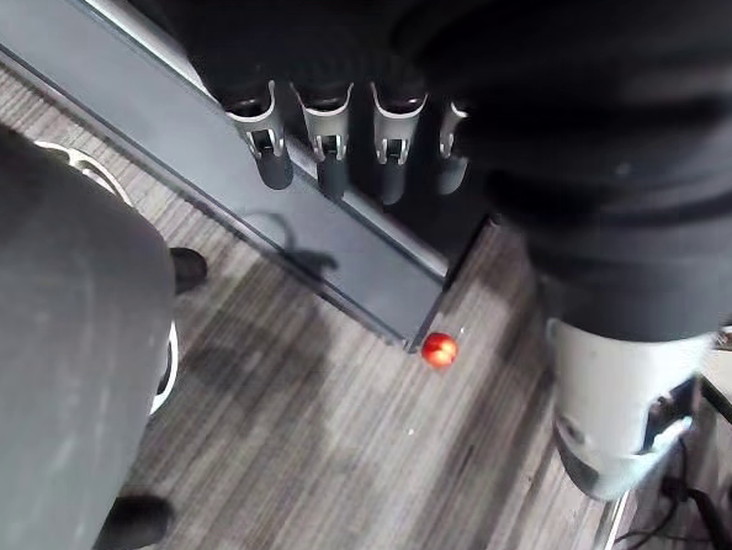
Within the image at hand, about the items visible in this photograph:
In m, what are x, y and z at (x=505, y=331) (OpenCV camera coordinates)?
(0.292, 0.117, 0.770)

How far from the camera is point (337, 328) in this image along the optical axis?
65.2 centimetres

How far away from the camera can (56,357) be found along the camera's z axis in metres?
0.133

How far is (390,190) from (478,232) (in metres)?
0.458

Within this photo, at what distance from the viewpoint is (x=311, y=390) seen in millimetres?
630

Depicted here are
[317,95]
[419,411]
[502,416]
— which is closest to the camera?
[317,95]

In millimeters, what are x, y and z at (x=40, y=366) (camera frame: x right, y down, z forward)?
(-110, 31, 127)

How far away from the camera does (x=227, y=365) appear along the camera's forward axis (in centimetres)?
59.0

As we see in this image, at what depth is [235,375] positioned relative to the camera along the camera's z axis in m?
0.593

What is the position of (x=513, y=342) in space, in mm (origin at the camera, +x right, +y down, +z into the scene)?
(309, 141, 774)

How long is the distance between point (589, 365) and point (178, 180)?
0.499 meters

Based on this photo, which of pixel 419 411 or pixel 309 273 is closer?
pixel 309 273

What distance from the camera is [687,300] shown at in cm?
6.5

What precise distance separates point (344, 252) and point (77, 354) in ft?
1.322

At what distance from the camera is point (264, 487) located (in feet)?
1.954

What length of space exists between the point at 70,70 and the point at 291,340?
442 millimetres

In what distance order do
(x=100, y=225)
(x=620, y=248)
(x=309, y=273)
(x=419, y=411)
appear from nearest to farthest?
(x=620, y=248) < (x=100, y=225) < (x=309, y=273) < (x=419, y=411)

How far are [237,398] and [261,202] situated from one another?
1.026ft

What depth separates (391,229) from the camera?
546 mm

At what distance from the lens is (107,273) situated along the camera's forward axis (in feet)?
0.523

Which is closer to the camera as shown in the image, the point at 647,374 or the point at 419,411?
the point at 647,374

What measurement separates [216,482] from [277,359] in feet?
0.669

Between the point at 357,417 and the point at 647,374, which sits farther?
the point at 357,417
